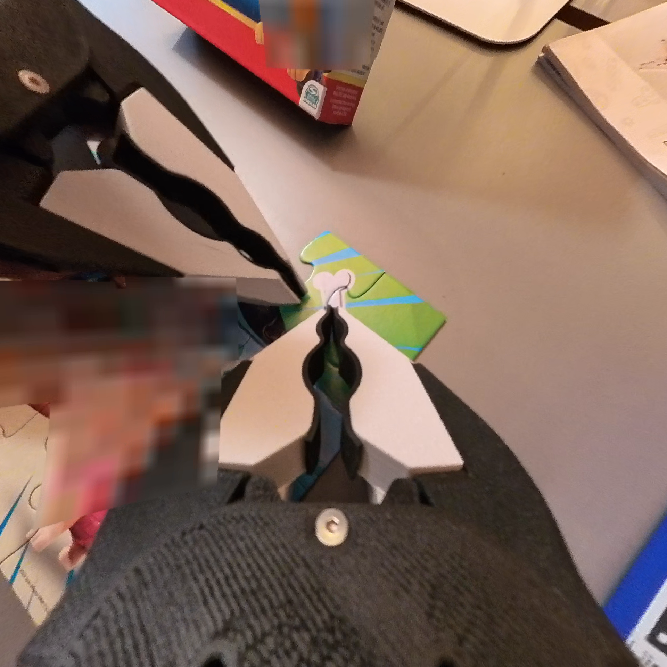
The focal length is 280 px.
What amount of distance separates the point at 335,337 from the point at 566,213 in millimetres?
163

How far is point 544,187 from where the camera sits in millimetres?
175

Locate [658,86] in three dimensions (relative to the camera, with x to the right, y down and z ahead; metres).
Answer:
(0.213, -0.162, 0.183)

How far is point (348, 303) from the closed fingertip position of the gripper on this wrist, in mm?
11

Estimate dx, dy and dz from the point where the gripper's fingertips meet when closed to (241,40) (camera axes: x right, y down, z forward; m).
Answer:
(-0.057, -0.169, 0.022)

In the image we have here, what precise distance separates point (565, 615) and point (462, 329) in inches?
4.95

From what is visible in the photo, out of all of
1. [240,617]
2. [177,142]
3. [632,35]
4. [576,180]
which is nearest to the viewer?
[240,617]

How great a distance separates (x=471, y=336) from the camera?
0.152 meters

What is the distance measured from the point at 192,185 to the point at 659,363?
9.33 inches

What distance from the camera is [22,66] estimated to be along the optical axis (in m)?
0.078

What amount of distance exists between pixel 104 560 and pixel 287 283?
115mm

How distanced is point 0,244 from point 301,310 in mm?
111

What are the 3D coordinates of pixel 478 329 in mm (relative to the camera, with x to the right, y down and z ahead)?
(79, -2, 153)

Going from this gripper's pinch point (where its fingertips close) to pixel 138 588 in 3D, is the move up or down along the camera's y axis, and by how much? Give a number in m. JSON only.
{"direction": "down", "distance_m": 0.053}

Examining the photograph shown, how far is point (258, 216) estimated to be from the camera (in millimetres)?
130

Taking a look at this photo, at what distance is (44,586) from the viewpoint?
0.419 feet

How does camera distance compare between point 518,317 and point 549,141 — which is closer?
point 518,317

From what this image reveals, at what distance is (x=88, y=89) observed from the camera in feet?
0.298

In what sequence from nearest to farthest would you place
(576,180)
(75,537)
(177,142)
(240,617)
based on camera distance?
(240,617) < (177,142) < (75,537) < (576,180)

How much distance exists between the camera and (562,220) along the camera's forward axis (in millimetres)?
168

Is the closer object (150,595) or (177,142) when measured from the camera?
(150,595)

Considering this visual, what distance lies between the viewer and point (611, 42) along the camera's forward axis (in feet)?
0.642

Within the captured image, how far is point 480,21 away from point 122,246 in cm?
29.9

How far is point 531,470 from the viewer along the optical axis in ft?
0.435

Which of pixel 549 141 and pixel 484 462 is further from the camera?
pixel 549 141

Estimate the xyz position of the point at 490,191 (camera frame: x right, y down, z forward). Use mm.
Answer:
(99, -89, 176)

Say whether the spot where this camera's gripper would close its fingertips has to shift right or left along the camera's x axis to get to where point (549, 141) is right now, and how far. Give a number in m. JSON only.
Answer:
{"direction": "right", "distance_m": 0.142}
